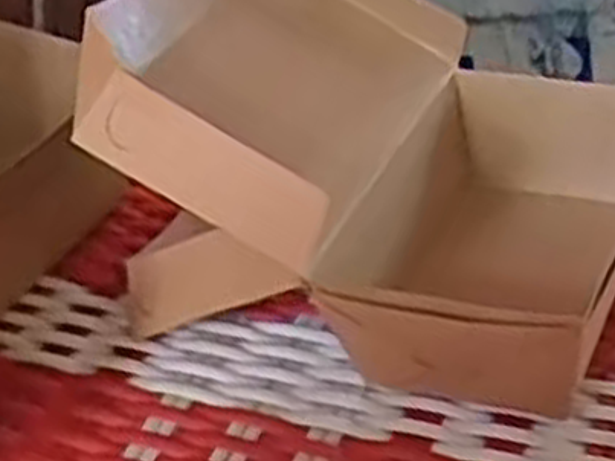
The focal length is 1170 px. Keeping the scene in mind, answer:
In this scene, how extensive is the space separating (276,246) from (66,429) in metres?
0.103

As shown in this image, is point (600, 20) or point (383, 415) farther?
point (600, 20)

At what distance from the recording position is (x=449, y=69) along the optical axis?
0.468 metres

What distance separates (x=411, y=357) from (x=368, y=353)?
0.015 meters

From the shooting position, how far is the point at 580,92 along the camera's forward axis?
45.1cm

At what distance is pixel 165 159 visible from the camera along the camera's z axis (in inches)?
15.03

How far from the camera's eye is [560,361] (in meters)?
0.355

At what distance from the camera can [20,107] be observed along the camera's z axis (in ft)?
1.641

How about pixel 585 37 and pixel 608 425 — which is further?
pixel 585 37

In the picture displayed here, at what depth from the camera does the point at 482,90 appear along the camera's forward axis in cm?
46.7

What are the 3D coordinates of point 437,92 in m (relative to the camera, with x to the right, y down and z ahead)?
(0.052, -0.055, 0.470)

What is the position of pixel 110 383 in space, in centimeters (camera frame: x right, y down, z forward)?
(-7.2, 5.6, 42.7)

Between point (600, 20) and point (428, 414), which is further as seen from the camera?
point (600, 20)

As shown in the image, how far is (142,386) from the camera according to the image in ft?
1.389

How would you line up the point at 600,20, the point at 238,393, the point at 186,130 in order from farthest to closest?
the point at 600,20
the point at 238,393
the point at 186,130

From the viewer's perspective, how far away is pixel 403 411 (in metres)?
0.399

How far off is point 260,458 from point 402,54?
175 mm

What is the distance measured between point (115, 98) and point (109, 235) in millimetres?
126

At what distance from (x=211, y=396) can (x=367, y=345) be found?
0.064 meters

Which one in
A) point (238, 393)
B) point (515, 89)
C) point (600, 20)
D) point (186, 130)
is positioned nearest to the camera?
point (186, 130)

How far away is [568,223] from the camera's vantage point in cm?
47.3

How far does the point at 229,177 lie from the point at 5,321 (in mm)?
137

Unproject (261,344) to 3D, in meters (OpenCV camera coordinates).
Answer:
(-0.017, 0.042, 0.436)
